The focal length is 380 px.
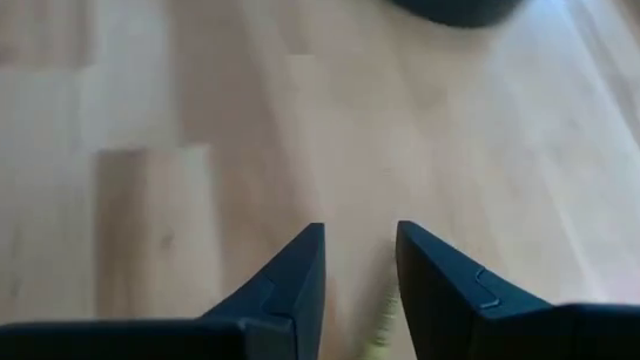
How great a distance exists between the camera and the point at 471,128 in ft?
0.663

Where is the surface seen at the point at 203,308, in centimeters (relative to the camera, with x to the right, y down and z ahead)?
(-4.1, 4.6, 13.6)

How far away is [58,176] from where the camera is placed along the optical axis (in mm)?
137

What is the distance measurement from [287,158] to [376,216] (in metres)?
0.047

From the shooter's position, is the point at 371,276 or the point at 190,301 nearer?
the point at 190,301

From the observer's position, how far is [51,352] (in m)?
0.036

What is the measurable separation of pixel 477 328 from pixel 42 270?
0.443ft

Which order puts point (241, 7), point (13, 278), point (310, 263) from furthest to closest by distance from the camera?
point (241, 7), point (13, 278), point (310, 263)

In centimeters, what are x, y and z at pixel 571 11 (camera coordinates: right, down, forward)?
(18.0, -12.1, 26.7)

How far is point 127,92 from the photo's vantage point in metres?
0.156

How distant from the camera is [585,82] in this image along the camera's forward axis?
243 millimetres

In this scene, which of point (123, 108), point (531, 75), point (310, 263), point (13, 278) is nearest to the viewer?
point (310, 263)

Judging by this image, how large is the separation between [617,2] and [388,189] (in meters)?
0.269

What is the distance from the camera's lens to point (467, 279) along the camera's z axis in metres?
0.069

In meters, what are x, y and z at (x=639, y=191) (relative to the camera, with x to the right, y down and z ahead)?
(0.188, 0.007, 0.222)

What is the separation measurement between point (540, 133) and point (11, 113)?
253 mm

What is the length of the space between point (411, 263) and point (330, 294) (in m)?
0.071

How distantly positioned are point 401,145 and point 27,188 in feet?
0.502

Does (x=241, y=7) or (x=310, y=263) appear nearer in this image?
(x=310, y=263)

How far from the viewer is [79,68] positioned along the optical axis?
0.153 meters

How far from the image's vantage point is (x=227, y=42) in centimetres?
17.7

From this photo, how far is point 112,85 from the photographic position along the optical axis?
0.155 metres

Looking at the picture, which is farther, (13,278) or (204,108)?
(204,108)
